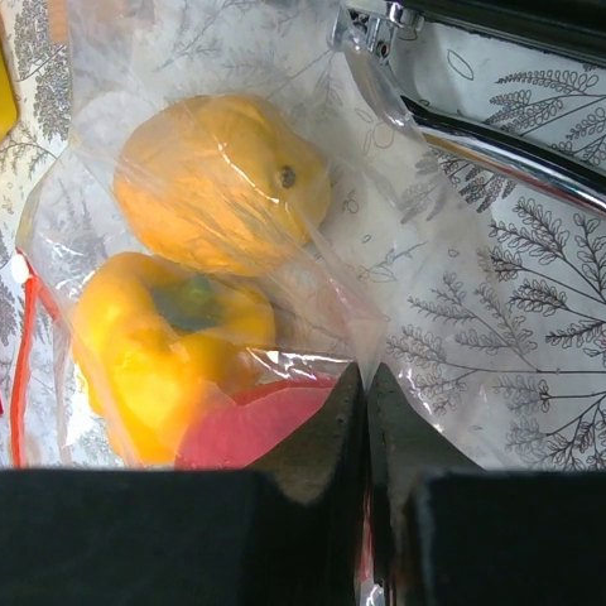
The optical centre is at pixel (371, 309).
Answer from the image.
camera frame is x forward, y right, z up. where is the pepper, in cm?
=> [18.5, -6.8, -0.5]
